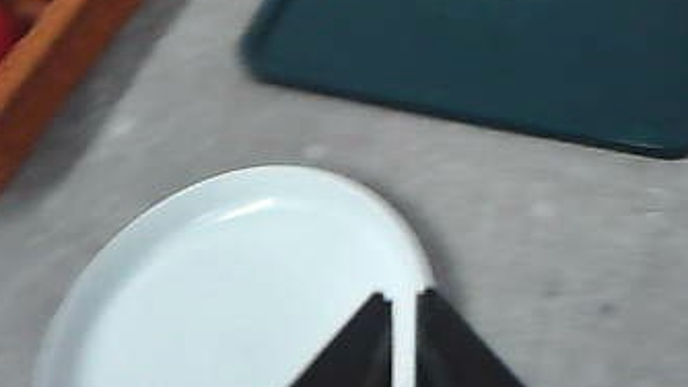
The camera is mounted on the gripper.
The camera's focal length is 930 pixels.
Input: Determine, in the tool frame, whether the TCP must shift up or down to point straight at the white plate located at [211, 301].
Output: down
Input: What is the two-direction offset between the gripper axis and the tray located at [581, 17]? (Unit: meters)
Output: right by 0.093 m, then down by 0.062 m
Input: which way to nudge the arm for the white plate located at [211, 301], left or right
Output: left
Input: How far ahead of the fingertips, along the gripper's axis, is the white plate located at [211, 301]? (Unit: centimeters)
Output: ~27.0 cm
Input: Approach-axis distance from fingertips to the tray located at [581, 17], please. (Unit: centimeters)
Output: ~35.5 cm
